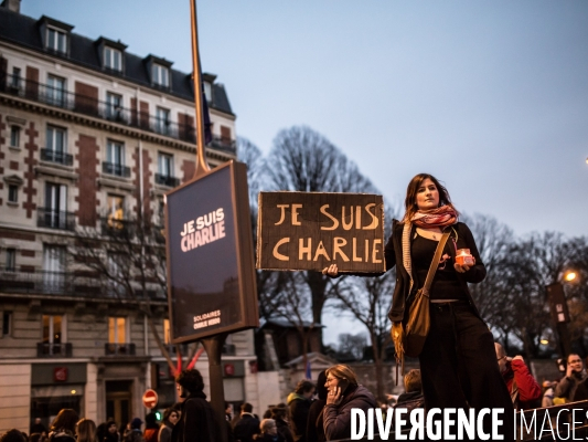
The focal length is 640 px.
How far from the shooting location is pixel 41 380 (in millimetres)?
27298

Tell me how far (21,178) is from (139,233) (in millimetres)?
6546

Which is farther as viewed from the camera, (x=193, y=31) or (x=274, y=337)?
(x=274, y=337)

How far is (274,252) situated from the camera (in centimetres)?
410

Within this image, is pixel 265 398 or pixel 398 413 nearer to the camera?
pixel 398 413

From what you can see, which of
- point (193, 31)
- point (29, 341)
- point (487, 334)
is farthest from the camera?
point (29, 341)

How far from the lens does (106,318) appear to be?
101 feet

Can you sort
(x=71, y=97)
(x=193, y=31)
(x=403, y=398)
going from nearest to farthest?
(x=403, y=398) → (x=193, y=31) → (x=71, y=97)

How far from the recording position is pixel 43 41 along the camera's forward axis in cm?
3308

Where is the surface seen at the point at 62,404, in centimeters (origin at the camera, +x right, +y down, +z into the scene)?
(-998, 791, 2766)

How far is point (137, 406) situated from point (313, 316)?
13.2 meters

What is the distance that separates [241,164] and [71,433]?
11.2ft

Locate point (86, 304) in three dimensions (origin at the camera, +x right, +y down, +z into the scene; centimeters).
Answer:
(-968, 389, 2995)

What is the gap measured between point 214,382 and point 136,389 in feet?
83.6

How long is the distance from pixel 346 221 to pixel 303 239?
305mm

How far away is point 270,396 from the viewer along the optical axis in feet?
116

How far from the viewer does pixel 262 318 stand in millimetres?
40736

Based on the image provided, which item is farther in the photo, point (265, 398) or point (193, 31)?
point (265, 398)

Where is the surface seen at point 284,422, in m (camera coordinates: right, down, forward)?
(-0.16, 3.22, 10.20)

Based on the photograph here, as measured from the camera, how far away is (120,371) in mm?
29980

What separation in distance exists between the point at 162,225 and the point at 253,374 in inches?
421

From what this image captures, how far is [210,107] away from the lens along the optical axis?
129 ft

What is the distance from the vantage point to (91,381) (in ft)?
94.1
